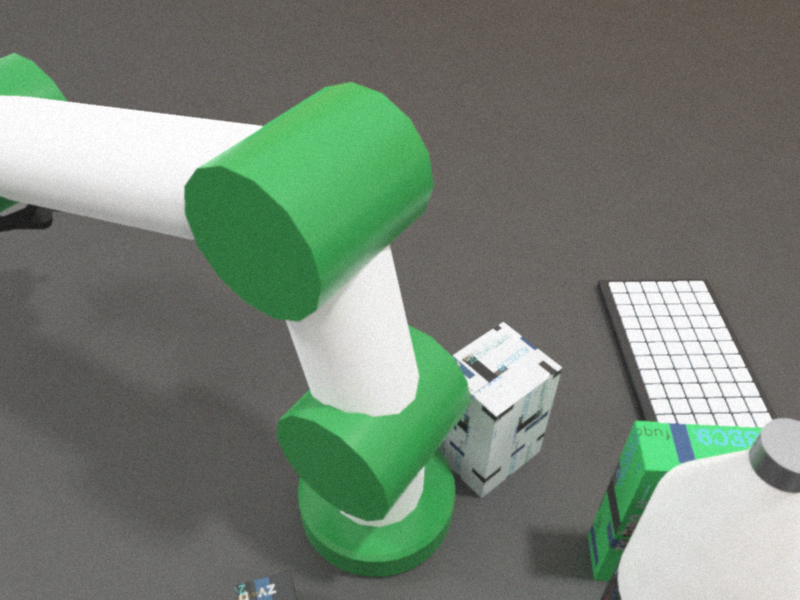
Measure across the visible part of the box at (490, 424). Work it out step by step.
Actual size ≈ 14.9 cm
Edge pixels: (473, 489), (515, 332)
Size in the image = √((515 - 473)² + (489 - 332)²) = 163 px
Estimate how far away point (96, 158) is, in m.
0.463
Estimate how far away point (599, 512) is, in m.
0.589
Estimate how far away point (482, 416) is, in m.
0.579
